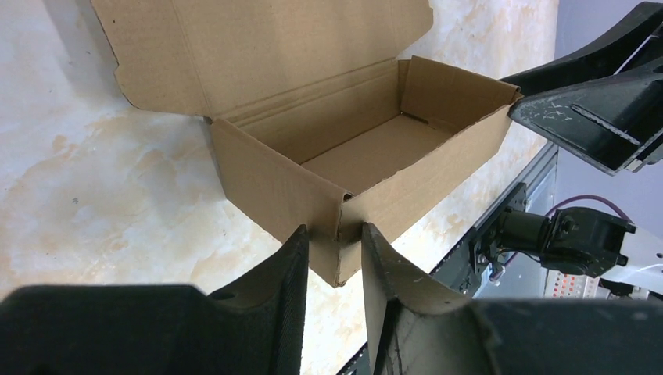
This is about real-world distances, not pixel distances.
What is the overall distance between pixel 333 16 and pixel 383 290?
8.09 inches

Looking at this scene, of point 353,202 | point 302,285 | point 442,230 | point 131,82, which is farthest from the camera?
point 442,230

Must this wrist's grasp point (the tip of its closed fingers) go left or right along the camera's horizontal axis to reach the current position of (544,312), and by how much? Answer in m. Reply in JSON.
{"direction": "right", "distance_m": 0.020}

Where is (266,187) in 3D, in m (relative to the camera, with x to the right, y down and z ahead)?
(-0.033, 0.000, 0.160)

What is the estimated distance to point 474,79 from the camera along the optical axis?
0.25 metres

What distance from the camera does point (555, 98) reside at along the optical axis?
0.691 feet

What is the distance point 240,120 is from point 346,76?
9.2 centimetres

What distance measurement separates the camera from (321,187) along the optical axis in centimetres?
13.0

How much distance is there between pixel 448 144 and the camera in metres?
0.17

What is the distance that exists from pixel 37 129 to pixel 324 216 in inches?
4.85

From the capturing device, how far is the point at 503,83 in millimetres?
237

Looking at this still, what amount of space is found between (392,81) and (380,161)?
84 mm

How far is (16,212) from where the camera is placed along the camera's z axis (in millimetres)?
137

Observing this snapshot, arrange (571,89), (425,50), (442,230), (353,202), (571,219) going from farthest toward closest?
(571,219), (442,230), (425,50), (571,89), (353,202)

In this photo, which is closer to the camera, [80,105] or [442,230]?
[80,105]

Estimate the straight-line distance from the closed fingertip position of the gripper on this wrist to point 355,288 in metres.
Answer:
0.18

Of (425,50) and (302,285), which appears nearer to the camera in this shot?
(302,285)

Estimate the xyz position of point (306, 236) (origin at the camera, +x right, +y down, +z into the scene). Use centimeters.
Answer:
(-1.2, 1.8, 12.7)

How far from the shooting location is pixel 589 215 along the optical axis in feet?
1.44

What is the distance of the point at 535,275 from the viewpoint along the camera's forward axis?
0.79 m

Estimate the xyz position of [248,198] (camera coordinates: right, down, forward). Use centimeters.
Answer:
(-4.7, 0.6, 18.1)

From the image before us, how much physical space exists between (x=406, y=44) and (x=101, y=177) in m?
0.25

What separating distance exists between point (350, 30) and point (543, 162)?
59.0cm

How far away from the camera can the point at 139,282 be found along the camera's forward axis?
0.18m

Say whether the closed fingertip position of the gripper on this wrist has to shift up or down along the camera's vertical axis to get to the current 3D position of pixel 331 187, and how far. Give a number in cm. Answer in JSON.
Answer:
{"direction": "up", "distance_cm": 1.9}

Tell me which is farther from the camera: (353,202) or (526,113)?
(526,113)

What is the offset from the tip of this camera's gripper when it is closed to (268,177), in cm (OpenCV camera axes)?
(-3.1, -2.4, 0.6)
